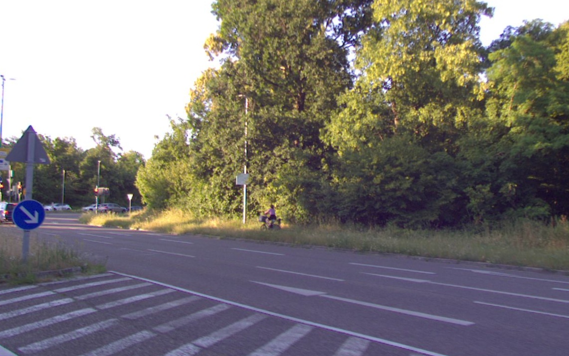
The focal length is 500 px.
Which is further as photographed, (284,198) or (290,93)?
(290,93)

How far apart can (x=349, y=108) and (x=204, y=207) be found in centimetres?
1479

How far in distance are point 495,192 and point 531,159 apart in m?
2.70

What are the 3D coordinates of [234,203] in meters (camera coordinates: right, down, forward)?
(-3.45, 1.72, 34.57)

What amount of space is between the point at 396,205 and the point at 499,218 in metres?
6.09

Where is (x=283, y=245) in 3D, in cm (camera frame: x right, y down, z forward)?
(0, 297, 2231)

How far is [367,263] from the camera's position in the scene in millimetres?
15736

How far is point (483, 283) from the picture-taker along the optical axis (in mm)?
11270

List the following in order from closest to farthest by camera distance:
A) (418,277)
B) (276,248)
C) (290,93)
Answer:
(418,277), (276,248), (290,93)

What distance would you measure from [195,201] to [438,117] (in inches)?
854

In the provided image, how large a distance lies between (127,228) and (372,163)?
18.4m

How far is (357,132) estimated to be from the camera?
29087mm

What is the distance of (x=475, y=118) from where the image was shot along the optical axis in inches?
1095

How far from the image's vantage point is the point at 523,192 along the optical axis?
85.8 ft

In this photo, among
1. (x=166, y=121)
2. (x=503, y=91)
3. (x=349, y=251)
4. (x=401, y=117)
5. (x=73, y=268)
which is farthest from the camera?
(x=166, y=121)

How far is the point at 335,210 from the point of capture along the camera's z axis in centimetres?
2799

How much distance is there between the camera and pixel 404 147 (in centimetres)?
2753

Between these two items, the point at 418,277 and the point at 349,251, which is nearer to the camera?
the point at 418,277

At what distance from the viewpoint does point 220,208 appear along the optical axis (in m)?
38.1

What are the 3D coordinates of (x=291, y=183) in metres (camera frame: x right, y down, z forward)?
(0.44, 0.31, 28.96)

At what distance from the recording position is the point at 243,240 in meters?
24.9

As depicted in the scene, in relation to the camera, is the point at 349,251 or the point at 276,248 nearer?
the point at 349,251

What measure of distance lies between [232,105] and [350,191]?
48.6 feet
